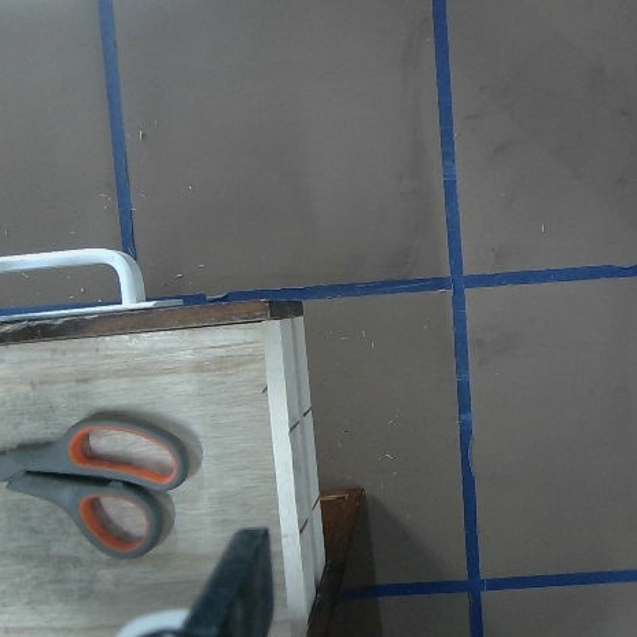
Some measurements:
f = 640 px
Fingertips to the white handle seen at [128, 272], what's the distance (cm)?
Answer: 24.3 cm.
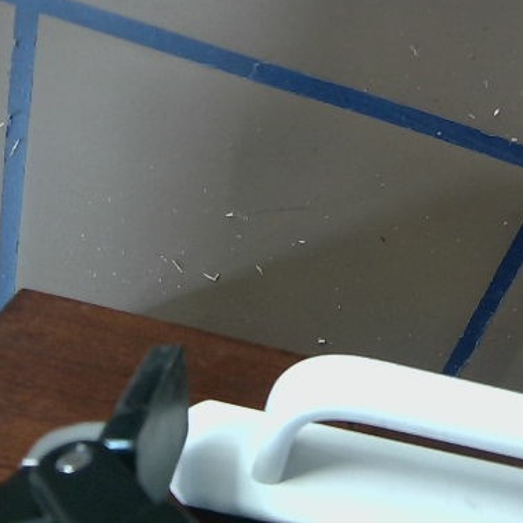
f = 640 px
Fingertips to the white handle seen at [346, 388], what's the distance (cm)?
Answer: 1.4 cm.
